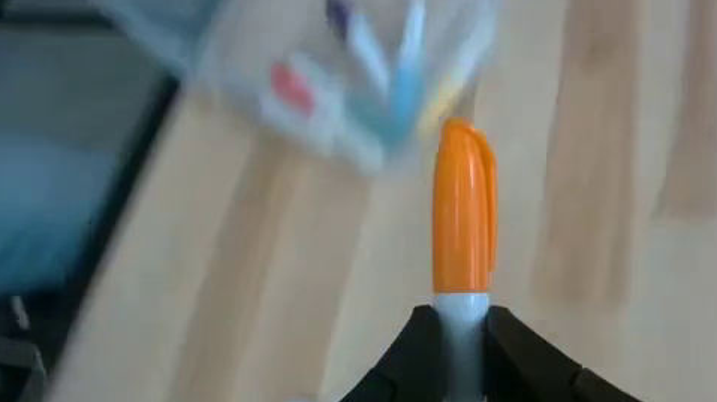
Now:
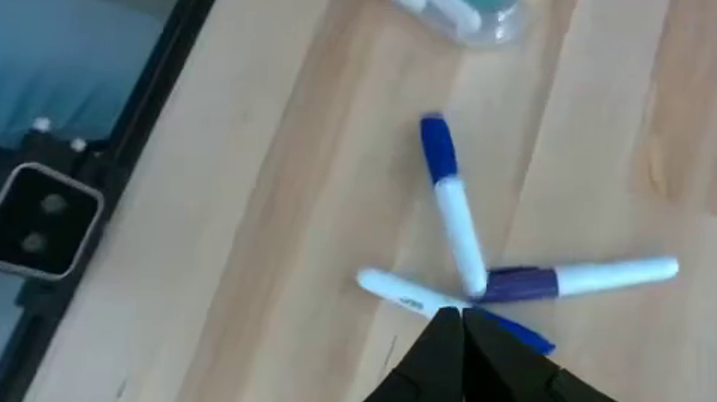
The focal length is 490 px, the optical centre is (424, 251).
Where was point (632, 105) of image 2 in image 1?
[527, 212]
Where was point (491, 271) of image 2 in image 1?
hidden
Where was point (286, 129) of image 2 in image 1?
[215, 273]
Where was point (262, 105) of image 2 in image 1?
[193, 253]
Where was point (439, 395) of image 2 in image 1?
on the gripper
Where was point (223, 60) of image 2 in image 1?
[158, 216]
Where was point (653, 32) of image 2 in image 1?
[539, 143]
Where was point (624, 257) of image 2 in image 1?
hidden
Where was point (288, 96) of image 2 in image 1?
[215, 242]
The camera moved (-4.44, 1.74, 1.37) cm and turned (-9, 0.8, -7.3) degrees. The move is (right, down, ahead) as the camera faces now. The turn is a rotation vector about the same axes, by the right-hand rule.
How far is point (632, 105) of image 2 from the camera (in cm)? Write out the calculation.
In image 1: (527, 212)
Lens distortion: small
Without the rotation = (527, 212) rotated by (9, -0.8, 7.3) degrees = (531, 147)
Parallax in x = 531 - 632 = -101 px
Pixels from centre = 531 - 424 = 107 px
Depth = (focal length * move right - pixels from centre * move ahead) / parallax = (490 * (-4.44) - 107 * 1.37) / (-101) = (-2175.6 - 146.59) / (-101) = -2322.19 / (-101) = 23.0 cm
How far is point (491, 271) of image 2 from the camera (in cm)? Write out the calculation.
In image 1: hidden, so can't triangulate
Depth by eye ~ 21.1 cm
